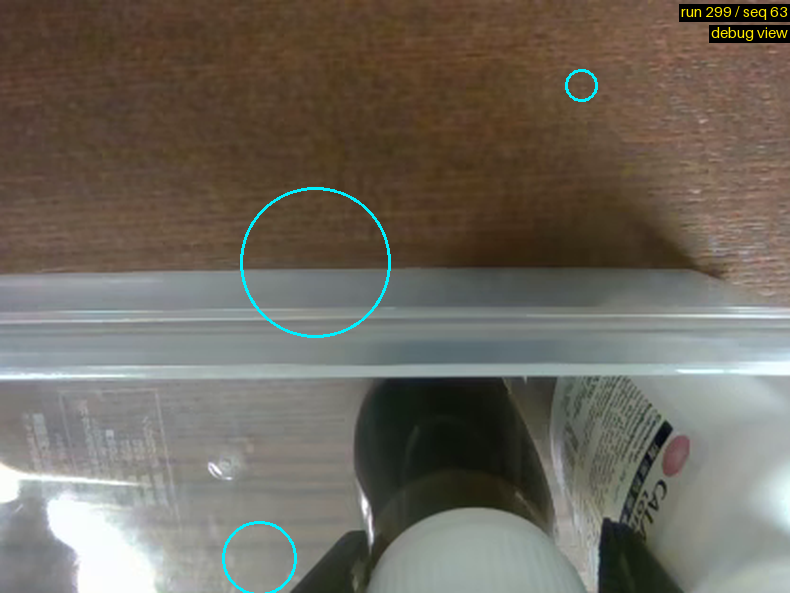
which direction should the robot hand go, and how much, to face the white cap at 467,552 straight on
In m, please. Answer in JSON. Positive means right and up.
{"right_m": 0.001, "up_m": 0.016}
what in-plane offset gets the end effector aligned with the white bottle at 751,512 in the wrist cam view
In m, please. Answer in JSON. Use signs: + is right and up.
{"right_m": 0.038, "up_m": 0.017}
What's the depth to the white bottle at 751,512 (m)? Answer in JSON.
{"estimate_m": 0.080}
